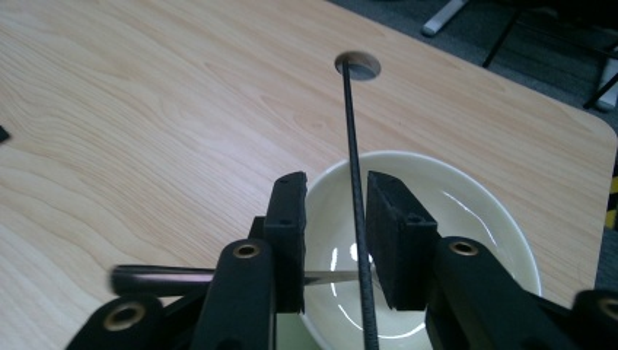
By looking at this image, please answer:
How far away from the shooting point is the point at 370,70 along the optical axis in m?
0.354

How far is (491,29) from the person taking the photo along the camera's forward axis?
1.530 meters

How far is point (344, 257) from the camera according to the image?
191 millimetres

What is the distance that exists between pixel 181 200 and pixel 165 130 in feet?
0.240

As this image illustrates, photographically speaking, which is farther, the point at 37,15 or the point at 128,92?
the point at 37,15

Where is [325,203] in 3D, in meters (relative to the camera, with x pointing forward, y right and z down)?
(0.179, 0.010, 0.016)

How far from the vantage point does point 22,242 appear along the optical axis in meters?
0.212

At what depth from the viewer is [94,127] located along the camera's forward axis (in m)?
0.269

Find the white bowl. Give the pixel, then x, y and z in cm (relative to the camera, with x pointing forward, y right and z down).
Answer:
(467, 212), at (18.2, 9.2, 2.2)

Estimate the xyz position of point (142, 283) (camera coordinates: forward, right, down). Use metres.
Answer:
(0.073, -0.039, 0.025)

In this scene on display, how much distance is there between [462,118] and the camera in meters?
0.302

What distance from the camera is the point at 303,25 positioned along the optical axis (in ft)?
1.213

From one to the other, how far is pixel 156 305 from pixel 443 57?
38.0 centimetres

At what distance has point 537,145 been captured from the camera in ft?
0.950

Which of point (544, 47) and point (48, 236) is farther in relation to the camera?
point (544, 47)

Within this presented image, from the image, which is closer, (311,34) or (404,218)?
(404,218)

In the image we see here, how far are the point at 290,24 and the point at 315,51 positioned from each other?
0.187 ft

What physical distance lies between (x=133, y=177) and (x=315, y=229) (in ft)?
0.519
